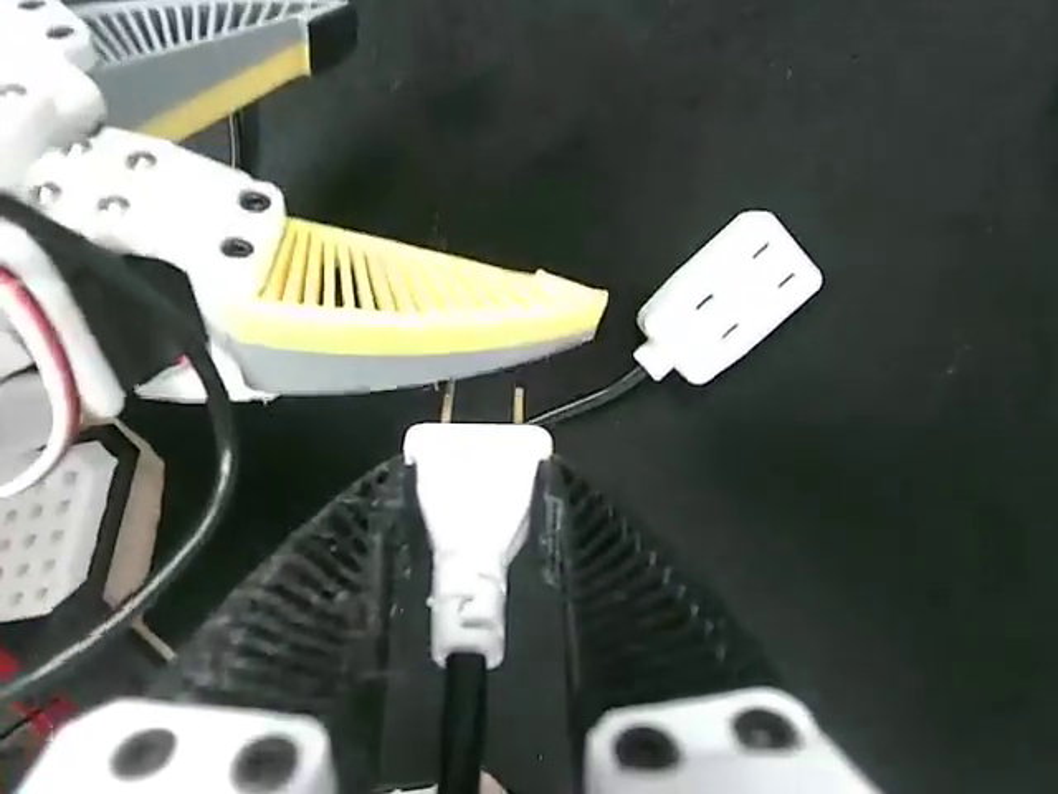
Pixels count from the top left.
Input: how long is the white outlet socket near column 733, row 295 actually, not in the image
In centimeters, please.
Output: approx. 5.8 cm
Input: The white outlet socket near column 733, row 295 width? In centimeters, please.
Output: approx. 3.3 cm
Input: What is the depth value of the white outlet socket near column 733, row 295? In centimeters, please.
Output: approx. 22.3 cm
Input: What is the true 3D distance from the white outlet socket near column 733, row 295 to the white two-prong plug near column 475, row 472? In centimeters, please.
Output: approx. 12.3 cm
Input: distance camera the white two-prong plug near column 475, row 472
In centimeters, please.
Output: approx. 13.2 cm
